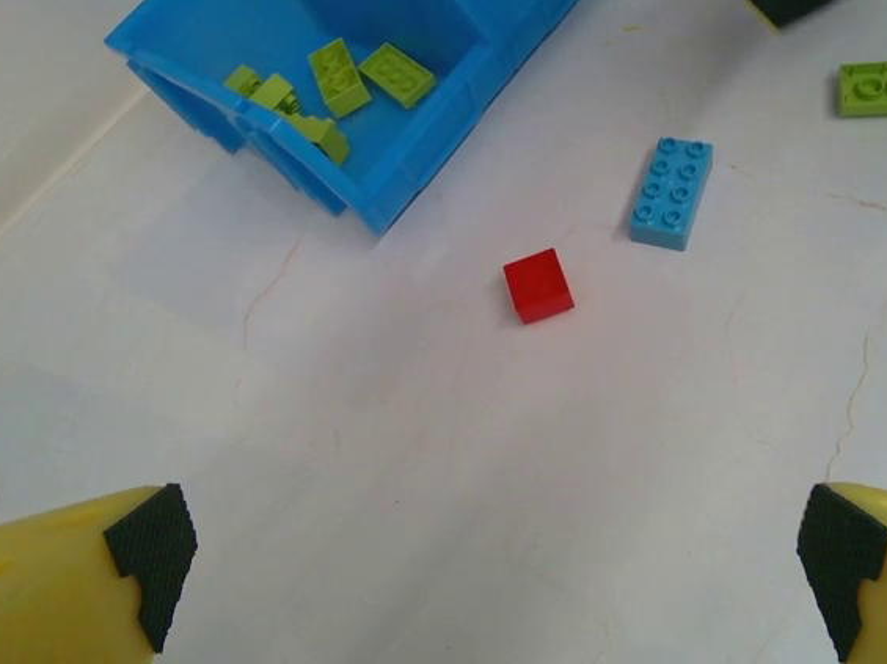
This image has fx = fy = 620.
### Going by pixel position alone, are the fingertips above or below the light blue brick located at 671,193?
below

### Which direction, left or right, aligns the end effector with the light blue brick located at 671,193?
right

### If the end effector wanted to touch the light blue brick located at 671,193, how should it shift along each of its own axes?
right 10.5 cm; down 3.3 cm; forward 27.1 cm

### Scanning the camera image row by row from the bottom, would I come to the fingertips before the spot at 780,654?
no

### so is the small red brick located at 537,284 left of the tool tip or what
no

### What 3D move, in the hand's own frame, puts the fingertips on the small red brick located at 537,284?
right 2.8 cm; down 7.7 cm; forward 24.2 cm

